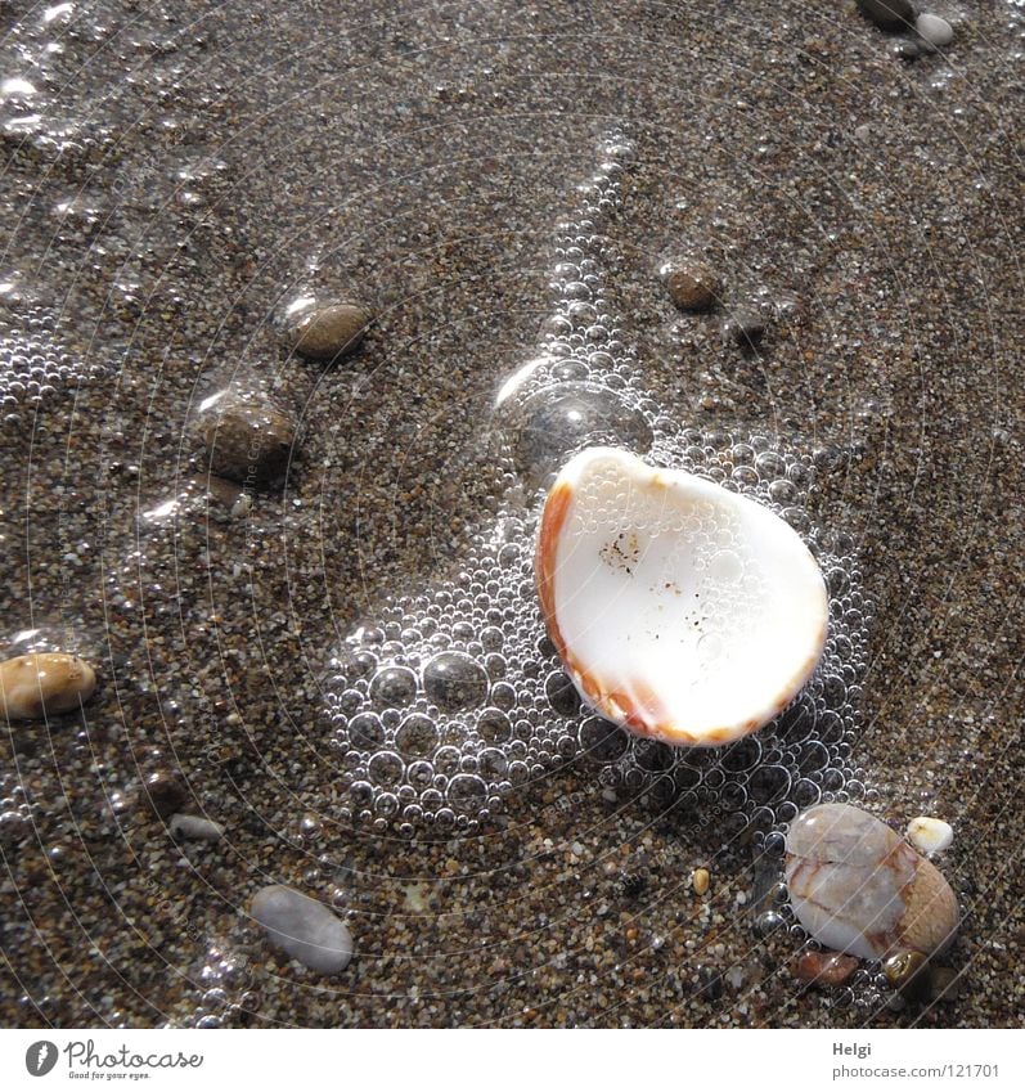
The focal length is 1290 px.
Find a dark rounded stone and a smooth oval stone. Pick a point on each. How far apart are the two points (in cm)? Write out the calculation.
Dark rounded stone: pixel (247, 437), depth ≈ 17.3 cm
Smooth oval stone: pixel (864, 885), depth ≈ 15.9 cm
Gap in the image plane ≈ 9.7 cm
Depth gap = 17.3 − 15.9 = 1.4 cm
Straight-line distance = √(gap in the image plane² + depth gap²) = √(9.7² + 1.4²) = 9.8 cm
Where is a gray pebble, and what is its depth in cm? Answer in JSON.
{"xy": [304, 929], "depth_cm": 15.5}
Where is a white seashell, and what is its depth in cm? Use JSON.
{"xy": [677, 600], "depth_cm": 16.8}
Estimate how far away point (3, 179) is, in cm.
18.3
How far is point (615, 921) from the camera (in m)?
0.160
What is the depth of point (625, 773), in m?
0.167
